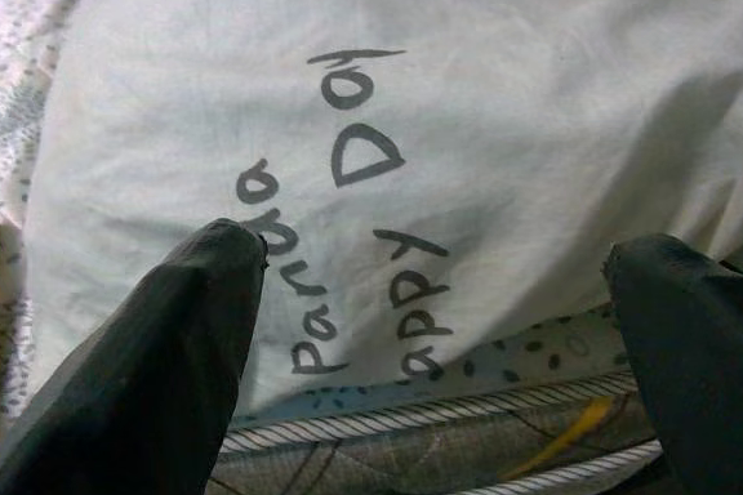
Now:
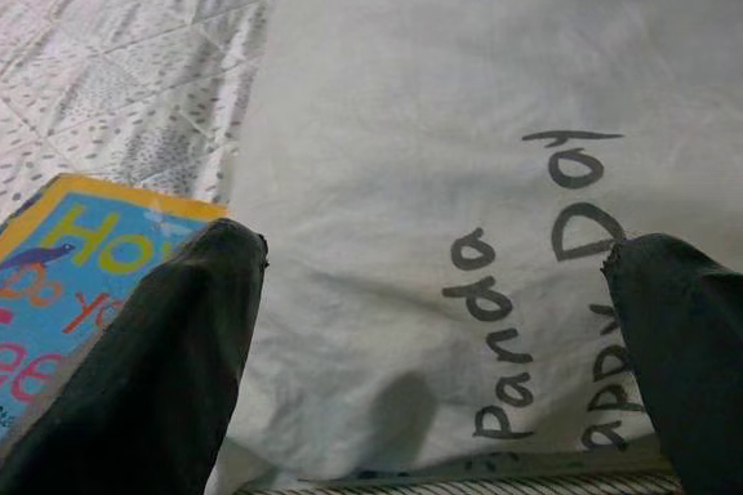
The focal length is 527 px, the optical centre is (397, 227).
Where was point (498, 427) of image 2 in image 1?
[312, 362]
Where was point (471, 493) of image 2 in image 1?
[313, 430]
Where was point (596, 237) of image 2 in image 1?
[373, 159]
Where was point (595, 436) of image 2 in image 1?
[412, 363]
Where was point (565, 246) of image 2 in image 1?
[344, 171]
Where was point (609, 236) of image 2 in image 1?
[384, 157]
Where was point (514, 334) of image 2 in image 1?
[303, 266]
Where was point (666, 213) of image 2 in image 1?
[436, 128]
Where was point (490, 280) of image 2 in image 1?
[275, 212]
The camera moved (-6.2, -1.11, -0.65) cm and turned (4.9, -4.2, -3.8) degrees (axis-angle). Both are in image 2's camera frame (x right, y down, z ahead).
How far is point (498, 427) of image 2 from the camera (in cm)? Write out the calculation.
In image 1: (312, 362)
Lens distortion: small
Without the rotation = (312, 362) rotated by (-4.9, 4.2, 3.8) degrees = (339, 405)
Shift in x = 339 - 498 = -159 px
Pixels from centre = 339 - 397 = -58 px
Depth = (focal length × move right - pixels from centre × move ahead) / shift = (527 × (-6.2) - (-58) × (-0.65)) / (-159) = (-3267.4 - 37.7) / (-159) = -3305.1 / (-159) = 20.8 cm
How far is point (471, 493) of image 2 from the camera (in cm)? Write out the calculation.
In image 1: (313, 430)
Lens distortion: small
Without the rotation = (313, 430) rotated by (-4.9, 4.2, 3.8) degrees = (335, 476)
Shift in x = 335 - 471 = -136 px
Pixels from centre = 335 - 397 = -62 px
Depth = (focal length × move right - pixels from centre × move ahead) / shift = (527 × (-6.2) - (-62) × (-0.65)) / (-136) = (-3267.4 - 40.3) / (-136) = -3307.7 / (-136) = 24.3 cm
